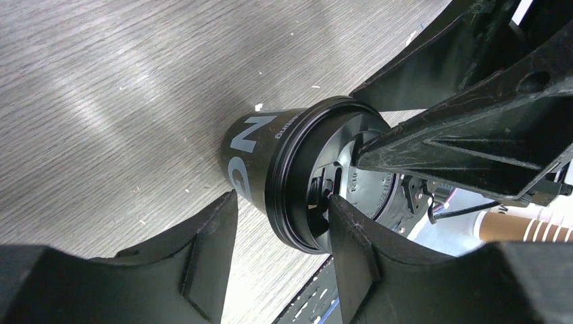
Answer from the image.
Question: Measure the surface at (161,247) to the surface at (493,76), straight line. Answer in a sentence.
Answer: It's about 0.135 meters.

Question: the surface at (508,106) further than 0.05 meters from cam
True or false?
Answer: True.

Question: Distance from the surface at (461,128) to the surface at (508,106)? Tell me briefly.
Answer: 0.022 meters

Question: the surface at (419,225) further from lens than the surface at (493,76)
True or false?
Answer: True.

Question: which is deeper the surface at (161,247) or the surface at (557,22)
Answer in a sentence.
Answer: That's the surface at (557,22).

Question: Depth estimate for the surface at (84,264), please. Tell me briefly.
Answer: 0.040 meters.

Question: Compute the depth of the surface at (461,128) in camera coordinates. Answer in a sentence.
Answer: I'd say 0.130 meters.

